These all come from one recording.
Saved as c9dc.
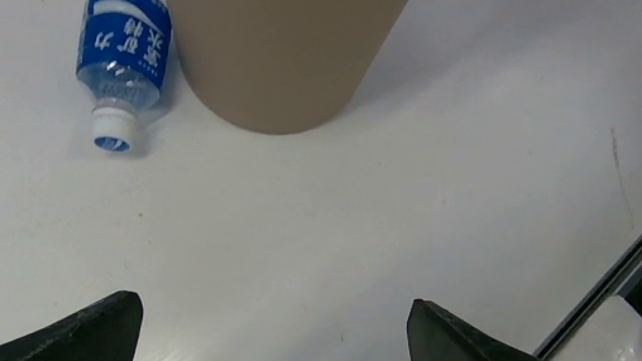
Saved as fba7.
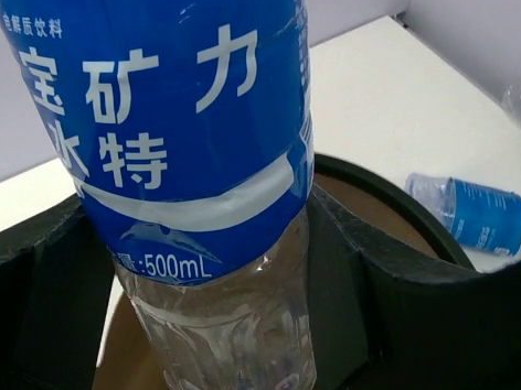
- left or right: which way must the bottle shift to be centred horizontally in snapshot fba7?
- Left.
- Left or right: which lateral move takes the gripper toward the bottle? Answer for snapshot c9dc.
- Left.
